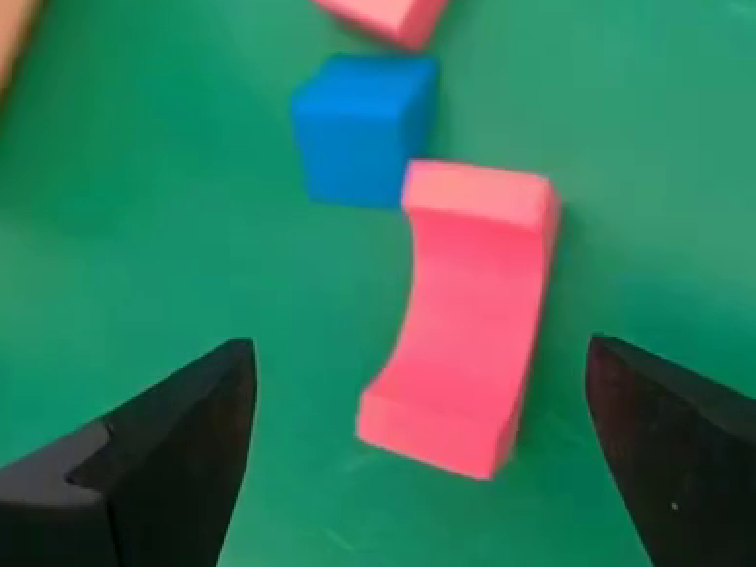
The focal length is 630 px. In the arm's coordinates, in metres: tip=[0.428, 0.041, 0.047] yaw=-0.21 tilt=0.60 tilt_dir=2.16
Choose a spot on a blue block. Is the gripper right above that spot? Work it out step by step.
Blue block: at (365, 104)
Spot straight below the gripper: (481, 339)
Offset right in the picture ~ -0.027 m
Offset up in the picture ~ 0.058 m
Picture right, in the arm's axes = (cos(yaw), sin(yaw)) = (cos(-0.21), sin(-0.21)) = (0.978, -0.208)
Picture up, in the arm's axes = (-sin(yaw), cos(yaw)) = (0.208, 0.978)
Move = offset right * picture right + offset up * picture up = -0.027 * (0.978, -0.208) + 0.058 * (0.208, 0.978) = (-0.014, 0.062) m
Target = tip + move = (0.428, 0.041) + (-0.014, 0.062) = (0.414, 0.103) m
Length of the move = sqrt((-0.014)**2 + 0.062**2) = 0.064 m
Lined up (within 0.02 m)? 0.064 >= 0.02, so no
